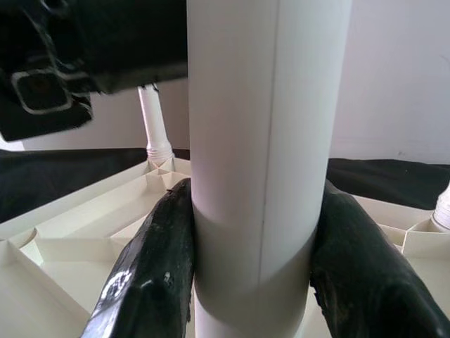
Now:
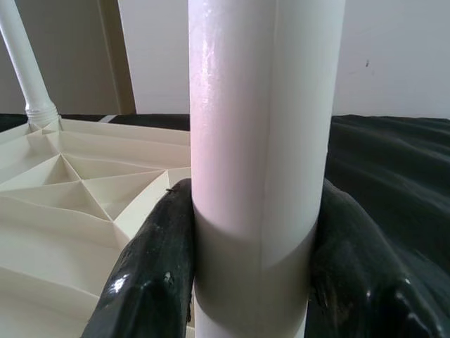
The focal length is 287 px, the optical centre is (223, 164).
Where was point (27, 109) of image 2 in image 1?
[148, 148]
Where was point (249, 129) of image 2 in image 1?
moved
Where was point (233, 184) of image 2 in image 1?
moved
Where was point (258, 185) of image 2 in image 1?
moved
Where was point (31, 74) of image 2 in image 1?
[155, 117]
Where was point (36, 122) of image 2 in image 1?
[154, 161]
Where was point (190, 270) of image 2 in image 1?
on the gripper
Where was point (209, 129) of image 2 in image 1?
moved
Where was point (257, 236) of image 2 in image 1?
moved
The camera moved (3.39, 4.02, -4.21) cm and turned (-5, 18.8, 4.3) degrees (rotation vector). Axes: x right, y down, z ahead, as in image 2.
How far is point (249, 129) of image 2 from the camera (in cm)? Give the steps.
Same point in image 1: it moved, so can't triangulate
Depth: about 6.0 cm
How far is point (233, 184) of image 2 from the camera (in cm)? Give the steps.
Same point in image 1: it moved, so can't triangulate
Depth: about 6.4 cm
